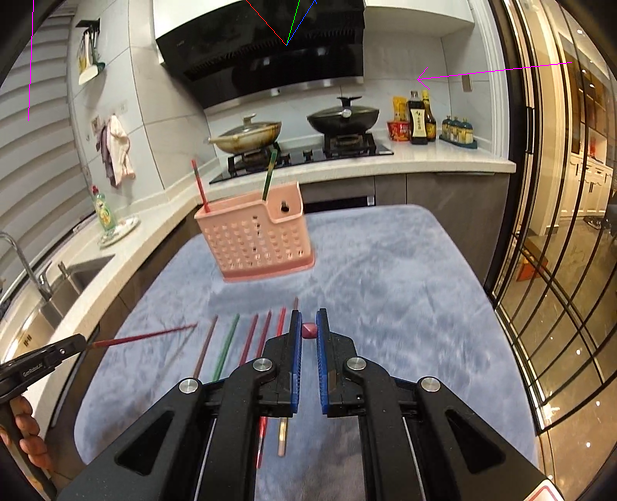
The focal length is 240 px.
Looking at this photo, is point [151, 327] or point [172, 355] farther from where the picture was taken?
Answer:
point [151, 327]
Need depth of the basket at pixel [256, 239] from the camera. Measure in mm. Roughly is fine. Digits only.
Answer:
397
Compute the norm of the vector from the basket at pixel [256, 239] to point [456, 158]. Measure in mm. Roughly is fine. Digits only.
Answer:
793
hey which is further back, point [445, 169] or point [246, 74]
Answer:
point [246, 74]
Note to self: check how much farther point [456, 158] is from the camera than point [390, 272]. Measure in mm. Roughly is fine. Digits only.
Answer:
335
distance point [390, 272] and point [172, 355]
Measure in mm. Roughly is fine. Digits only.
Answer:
386
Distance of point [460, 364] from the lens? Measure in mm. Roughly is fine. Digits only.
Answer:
224
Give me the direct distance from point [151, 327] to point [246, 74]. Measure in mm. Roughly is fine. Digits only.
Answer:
1186
